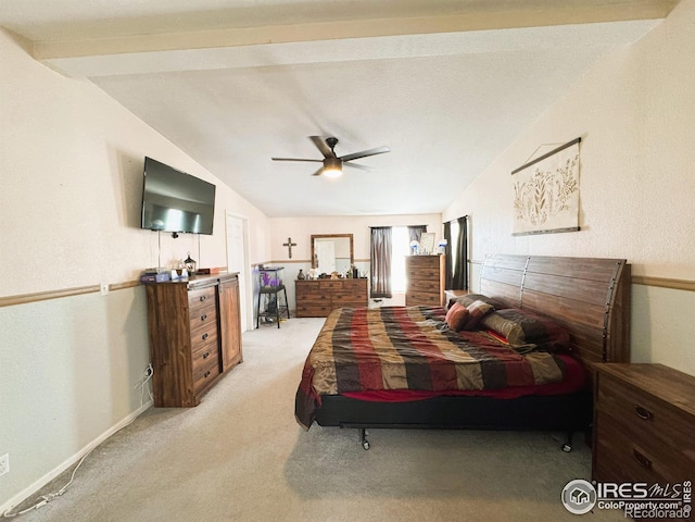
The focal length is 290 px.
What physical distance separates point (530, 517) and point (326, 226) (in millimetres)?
5688

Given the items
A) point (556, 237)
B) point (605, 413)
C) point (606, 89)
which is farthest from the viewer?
point (556, 237)

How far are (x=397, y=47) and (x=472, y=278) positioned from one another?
3.54m

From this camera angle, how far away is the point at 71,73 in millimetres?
1920

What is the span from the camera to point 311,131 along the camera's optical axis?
288 centimetres

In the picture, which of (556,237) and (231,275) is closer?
(556,237)

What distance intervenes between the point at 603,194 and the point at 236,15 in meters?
2.56

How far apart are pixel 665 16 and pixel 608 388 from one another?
6.52 feet

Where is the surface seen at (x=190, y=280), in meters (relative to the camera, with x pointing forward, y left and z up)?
(2.72, 1.50, -0.18)

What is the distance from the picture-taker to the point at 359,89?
231 cm

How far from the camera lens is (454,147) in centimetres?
327

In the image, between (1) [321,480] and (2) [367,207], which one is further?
(2) [367,207]

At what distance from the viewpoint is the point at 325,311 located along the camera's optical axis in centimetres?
601

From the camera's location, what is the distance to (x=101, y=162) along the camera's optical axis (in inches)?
88.3

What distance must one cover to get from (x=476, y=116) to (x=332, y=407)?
278 cm

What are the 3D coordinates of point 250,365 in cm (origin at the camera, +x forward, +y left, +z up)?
(351, 119, -129)

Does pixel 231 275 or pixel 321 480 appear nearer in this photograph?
pixel 321 480

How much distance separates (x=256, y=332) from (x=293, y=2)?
4.56 m

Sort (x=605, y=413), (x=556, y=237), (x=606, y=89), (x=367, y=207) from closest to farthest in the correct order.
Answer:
(x=605, y=413), (x=606, y=89), (x=556, y=237), (x=367, y=207)

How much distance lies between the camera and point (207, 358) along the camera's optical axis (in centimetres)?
290

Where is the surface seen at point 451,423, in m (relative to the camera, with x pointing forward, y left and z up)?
(1.92, -0.70, -1.09)

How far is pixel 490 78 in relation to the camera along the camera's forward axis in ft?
7.13

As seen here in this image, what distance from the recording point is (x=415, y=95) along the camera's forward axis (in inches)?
93.8
